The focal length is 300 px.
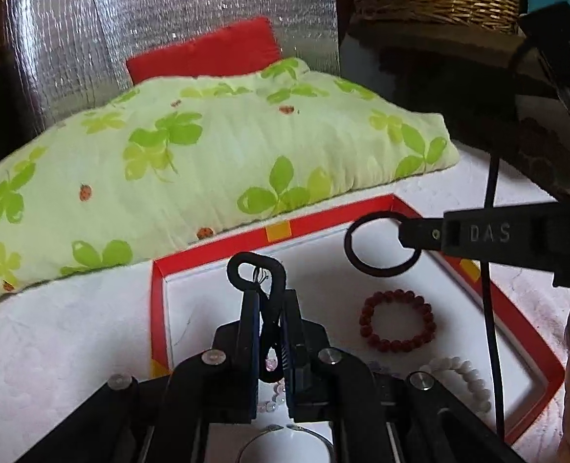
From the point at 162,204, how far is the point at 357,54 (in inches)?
33.37

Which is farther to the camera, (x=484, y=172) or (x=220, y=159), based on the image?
(x=484, y=172)

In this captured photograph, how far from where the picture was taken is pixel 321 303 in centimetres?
24.3

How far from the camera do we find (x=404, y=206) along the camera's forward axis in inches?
12.08

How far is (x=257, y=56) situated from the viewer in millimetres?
705

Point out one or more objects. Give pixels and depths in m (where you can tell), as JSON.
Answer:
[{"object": "green clover pillow", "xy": [192, 184], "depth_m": 0.305}, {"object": "red-rimmed tray", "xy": [338, 216], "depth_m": 0.312}, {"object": "black cord tie", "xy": [256, 273]}]

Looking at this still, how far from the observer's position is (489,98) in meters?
0.66

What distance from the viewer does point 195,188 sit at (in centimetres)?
30.6

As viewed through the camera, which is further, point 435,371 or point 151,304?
point 151,304

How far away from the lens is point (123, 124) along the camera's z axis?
341mm

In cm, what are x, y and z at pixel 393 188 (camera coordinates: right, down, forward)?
(15.1, -5.9, 39.6)

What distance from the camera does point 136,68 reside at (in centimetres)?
65.0

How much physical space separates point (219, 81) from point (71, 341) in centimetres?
51.6

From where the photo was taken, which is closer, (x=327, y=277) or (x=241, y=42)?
(x=327, y=277)

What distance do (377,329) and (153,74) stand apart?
0.78 metres

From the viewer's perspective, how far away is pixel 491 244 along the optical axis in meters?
0.08

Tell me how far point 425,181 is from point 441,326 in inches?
10.20

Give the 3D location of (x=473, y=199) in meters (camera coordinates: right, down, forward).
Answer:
(0.268, -0.043, 0.363)
